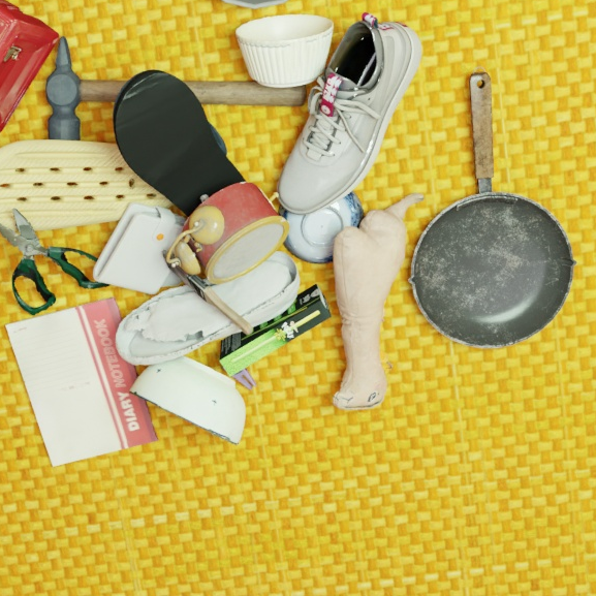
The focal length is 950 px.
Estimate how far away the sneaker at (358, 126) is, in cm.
111.7
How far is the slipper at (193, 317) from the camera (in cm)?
119.8
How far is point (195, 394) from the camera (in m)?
1.17
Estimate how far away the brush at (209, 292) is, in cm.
115.4
